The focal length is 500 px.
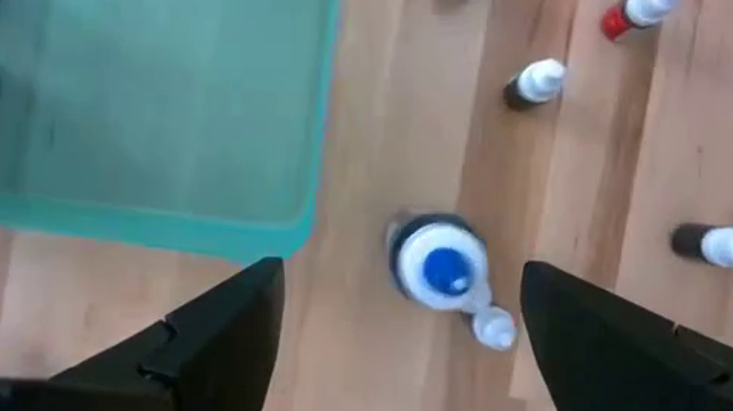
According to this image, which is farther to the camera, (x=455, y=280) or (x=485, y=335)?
(x=485, y=335)

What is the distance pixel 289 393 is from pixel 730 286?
0.24m

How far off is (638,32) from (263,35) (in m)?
0.19

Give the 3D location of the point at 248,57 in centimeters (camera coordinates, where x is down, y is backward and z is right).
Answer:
(-7.7, -25.6, -6.1)

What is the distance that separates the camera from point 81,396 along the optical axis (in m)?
0.04

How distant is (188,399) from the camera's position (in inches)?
2.38

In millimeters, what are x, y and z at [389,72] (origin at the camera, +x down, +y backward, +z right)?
(-69, -255, 12)

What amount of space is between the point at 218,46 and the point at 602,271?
23.2 cm

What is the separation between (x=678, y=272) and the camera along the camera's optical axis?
0.26 meters

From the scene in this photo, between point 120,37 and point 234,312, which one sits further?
point 120,37

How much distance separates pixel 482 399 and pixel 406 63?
0.18 metres

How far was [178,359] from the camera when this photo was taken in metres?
0.06

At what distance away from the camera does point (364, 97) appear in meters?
0.26

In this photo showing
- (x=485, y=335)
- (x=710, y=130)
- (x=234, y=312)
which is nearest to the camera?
(x=234, y=312)

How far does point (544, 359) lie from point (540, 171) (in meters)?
0.17

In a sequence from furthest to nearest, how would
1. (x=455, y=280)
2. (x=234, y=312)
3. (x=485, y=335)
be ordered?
(x=485, y=335) > (x=455, y=280) > (x=234, y=312)

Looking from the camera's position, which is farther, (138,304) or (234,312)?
(138,304)

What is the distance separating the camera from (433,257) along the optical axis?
0.16 metres

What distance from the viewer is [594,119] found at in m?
0.25

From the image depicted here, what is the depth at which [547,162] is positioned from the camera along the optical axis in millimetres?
256

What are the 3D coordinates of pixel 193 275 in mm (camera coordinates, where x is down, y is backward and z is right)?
(37, -259, -90)

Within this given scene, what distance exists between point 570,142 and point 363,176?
0.11m

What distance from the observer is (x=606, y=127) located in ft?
0.83
